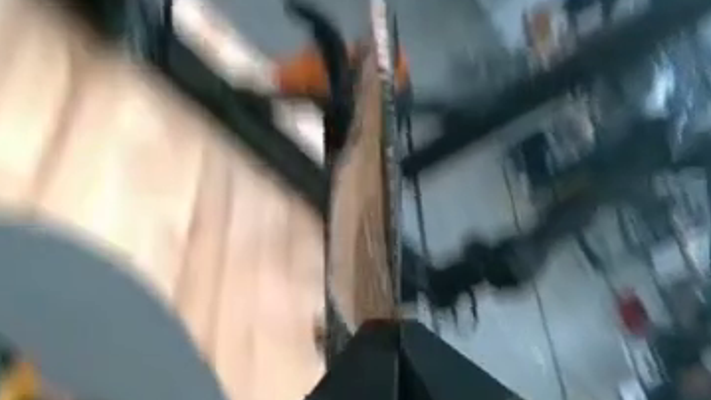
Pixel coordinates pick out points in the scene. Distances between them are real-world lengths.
measured distance point 652,44 to point 478,139 - 19 centimetres
less depth (point 94,96 vs point 478,139) - point 94,96
camera range to point 2,157 - 45 centimetres
distance camera to point 155,325 - 48 centimetres
